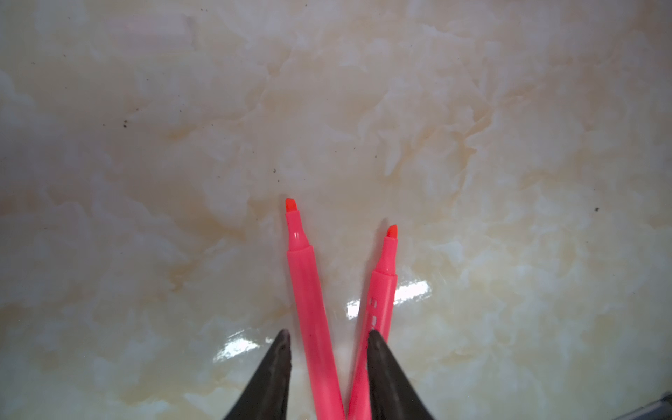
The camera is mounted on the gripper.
In the pointing direction, the distance still to close between the jaws and the pink pen at <379, 302> is 1.3 in.
The side offset from the fingertips to the pink pen at <379, 302> works out to 1.1 in right.
